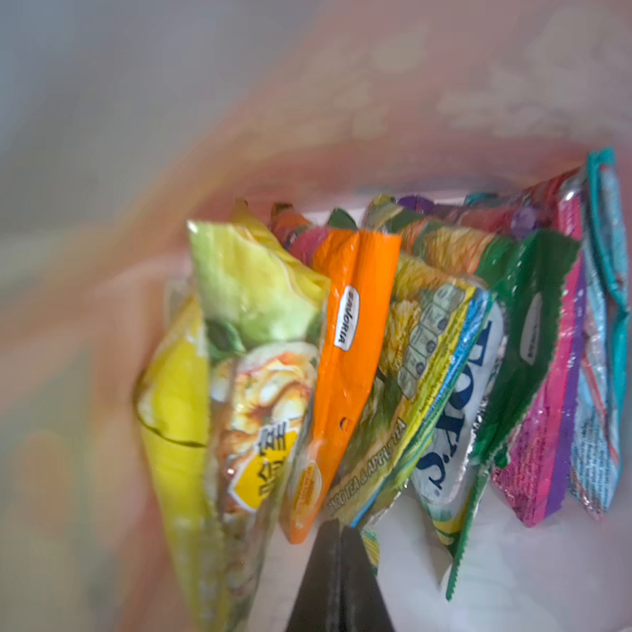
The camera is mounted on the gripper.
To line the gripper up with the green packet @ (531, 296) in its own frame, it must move 40 mm up.
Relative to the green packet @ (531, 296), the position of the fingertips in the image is lower.
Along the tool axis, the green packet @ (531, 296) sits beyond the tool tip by 59 mm.
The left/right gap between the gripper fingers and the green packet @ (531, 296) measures 72 mm right.
